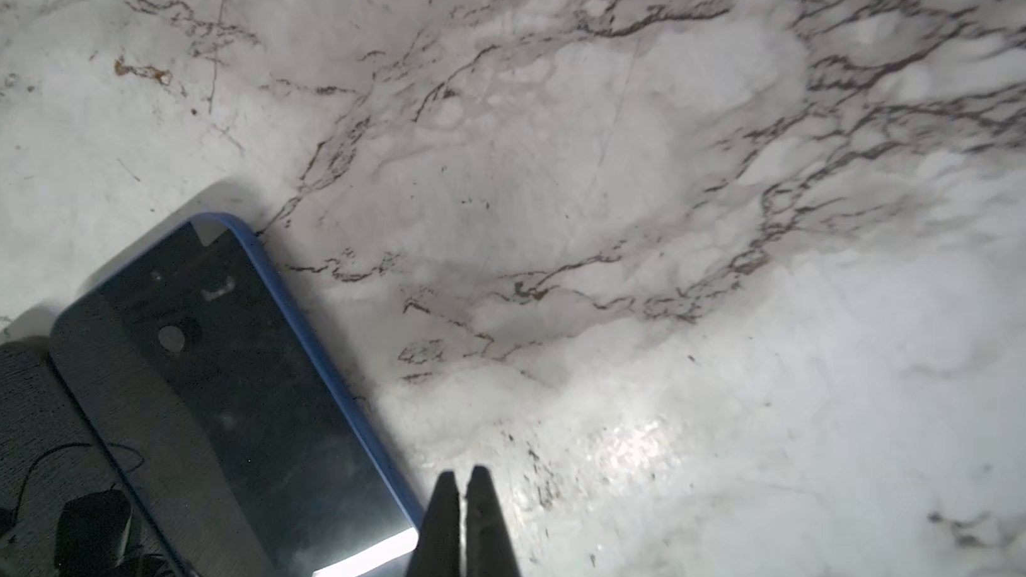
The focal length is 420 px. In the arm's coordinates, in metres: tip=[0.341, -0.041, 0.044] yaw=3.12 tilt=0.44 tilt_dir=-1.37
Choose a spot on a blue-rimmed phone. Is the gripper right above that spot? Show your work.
Blue-rimmed phone: pixel (234, 417)
Going straight down, the gripper lands at: (461, 431)
Error right in the picture ≈ -0.065 m
Error up in the picture ≈ 0.005 m
Picture right, in the arm's axes = (cos(yaw), sin(yaw)) = (cos(3.12), sin(3.12)) = (-1.000, 0.022)
Picture up, in the arm's axes = (-sin(yaw), cos(yaw)) = (-0.022, -1.000)
Move = error right * picture right + error up * picture up = -0.065 * (-1.000, 0.022) + 0.005 * (-0.022, -1.000) = (0.065, -0.006) m
Target = tip + move = (0.341, -0.041) + (0.065, -0.006) = (0.406, -0.047) m
Length of the move = sqrt(0.065^2 + (-0.006)^2) = 0.065 m
Lined up (within 0.02 m)? 0.065 >= 0.02, so no
